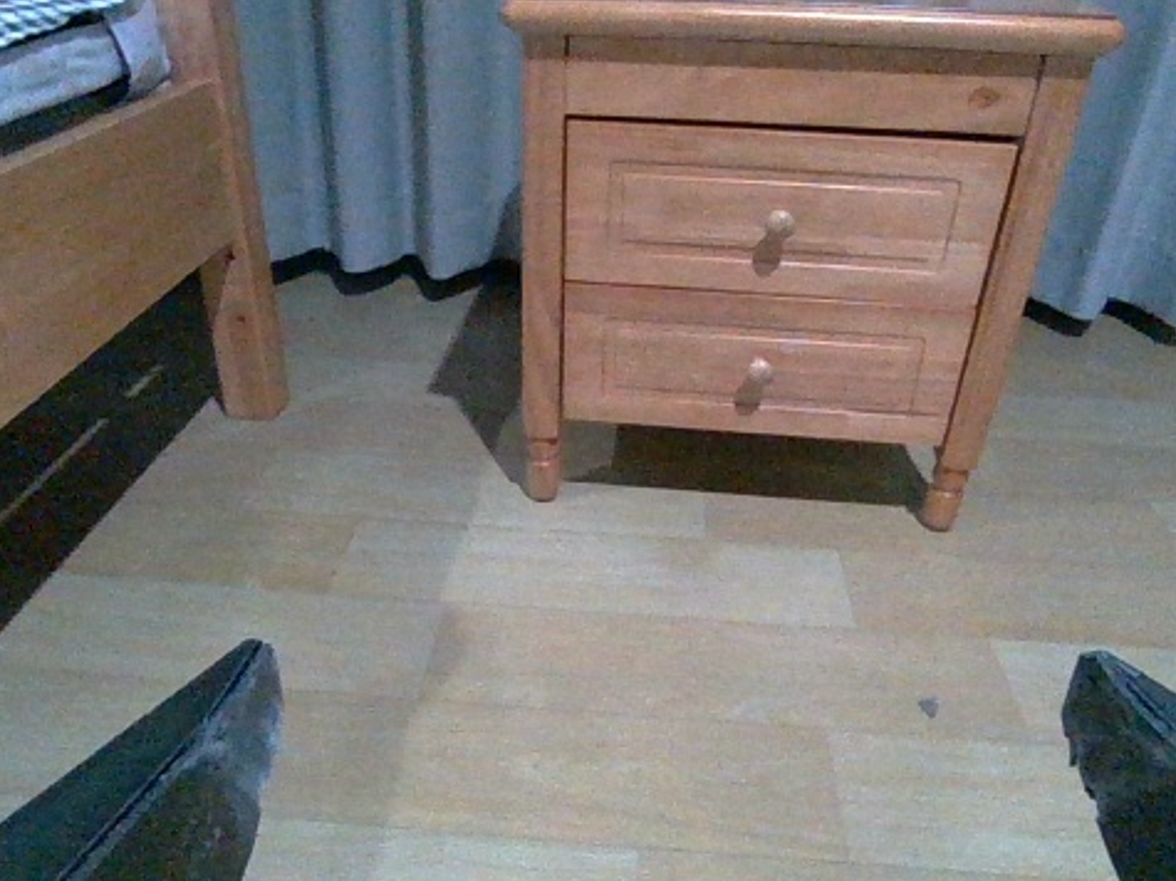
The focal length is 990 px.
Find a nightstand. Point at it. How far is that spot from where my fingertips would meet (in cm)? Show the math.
Where the fingertips would meet: pixel (667, 685), depth ≈ 10.2 cm
Nightstand: pixel (793, 176), depth ≈ 80.2 cm
Ahead = object depth − fingertip depth = 80.2 − 10.2 = 70.0 cm
Right of the fingertips ≈ 16.4 cm
Down from the fingertips ≈ -26.5 cm
Total distance = √(ahead² + right² + down²) = √(70.0² + 16.4² + (-26.5)²) = 76.6 cm
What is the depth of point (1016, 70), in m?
0.737
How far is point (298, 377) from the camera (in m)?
1.271
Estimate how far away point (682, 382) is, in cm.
90.9
